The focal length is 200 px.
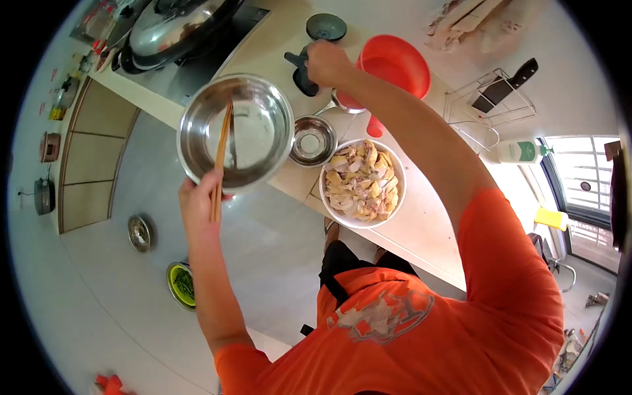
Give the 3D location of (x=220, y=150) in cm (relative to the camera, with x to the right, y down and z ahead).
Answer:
(-17.3, -9.0, 32.1)

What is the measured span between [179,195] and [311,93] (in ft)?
1.34

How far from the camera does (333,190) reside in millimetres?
487

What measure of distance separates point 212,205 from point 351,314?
304mm

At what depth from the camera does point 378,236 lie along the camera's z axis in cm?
55.7

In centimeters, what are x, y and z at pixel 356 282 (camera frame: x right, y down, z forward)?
(9.4, 19.8, 46.2)

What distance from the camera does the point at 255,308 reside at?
1518mm

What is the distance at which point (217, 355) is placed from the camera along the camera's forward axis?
246mm

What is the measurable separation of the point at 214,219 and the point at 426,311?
349mm

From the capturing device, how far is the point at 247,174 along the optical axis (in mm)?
390

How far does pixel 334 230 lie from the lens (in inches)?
51.18

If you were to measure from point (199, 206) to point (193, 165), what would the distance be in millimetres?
91

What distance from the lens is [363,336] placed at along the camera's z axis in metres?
0.24

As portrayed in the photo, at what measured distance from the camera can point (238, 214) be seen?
1.34m

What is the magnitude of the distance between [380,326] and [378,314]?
0.04 metres

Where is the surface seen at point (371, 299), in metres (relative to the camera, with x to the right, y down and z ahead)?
(0.102, 0.190, 0.350)

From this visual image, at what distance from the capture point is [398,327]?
0.22 meters
